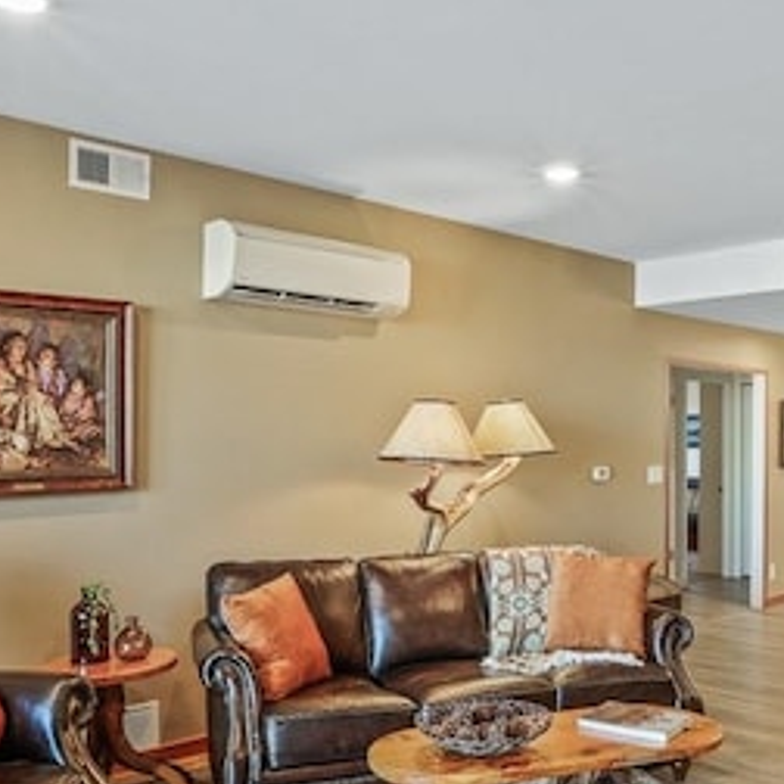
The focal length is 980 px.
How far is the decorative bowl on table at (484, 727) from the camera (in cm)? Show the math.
Opposite edges: (416, 723), (550, 723)
True span ≈ 38.4 cm
Span in pixels = 550 − 416 = 134 px
Distance from the camera = focal length × true span ÷ span in pixels = 980 × 38.4 ÷ 134 = 280.8 cm
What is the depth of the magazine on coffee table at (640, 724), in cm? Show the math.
Opposite edges: (579, 717), (687, 728)
True span ≈ 33.0 cm
Span in pixels = √((687 − 579)² + (728 − 717)²) = 109 px
Distance from the camera = focal length × true span ÷ span in pixels = 980 × 33.0 ÷ 109 = 296.7 cm
